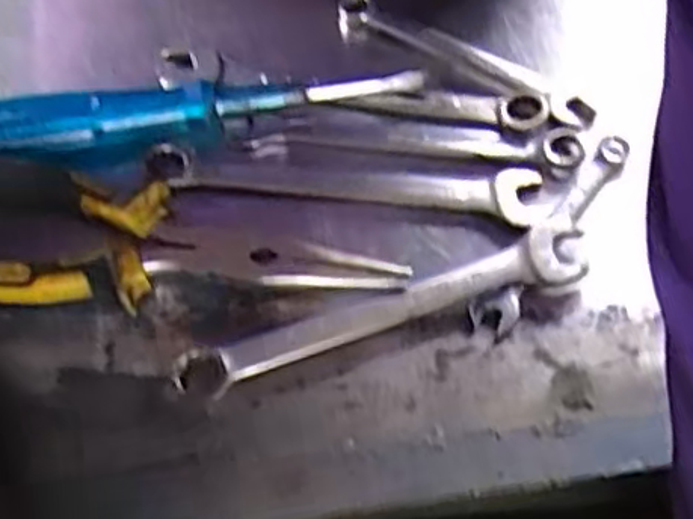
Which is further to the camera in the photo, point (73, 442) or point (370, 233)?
point (370, 233)

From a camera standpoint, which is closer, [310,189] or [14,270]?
[14,270]

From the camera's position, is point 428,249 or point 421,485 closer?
point 421,485

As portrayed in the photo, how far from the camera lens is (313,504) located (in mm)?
319

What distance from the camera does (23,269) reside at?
33.7 centimetres

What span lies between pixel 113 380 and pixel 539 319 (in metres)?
0.168

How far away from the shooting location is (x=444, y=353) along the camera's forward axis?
34.3 centimetres

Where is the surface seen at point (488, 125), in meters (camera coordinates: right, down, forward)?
(0.063, -0.059, 0.385)

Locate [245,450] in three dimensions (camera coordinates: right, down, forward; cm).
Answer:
(-3.7, 7.1, 32.8)

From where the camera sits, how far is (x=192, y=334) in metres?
0.350

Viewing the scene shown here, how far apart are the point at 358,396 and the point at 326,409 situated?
13 mm

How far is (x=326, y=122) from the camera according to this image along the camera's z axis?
390 millimetres

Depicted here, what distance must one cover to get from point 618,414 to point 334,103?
17.9 centimetres

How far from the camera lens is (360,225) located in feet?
1.214

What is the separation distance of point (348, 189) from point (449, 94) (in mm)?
65

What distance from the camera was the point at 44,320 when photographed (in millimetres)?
351

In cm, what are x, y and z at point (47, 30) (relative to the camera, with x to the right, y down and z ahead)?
(-14.1, -10.8, 42.3)

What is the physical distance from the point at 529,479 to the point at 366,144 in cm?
15.9

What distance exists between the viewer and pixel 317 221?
37.1cm

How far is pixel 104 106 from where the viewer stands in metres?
0.367

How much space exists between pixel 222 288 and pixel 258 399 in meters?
0.046
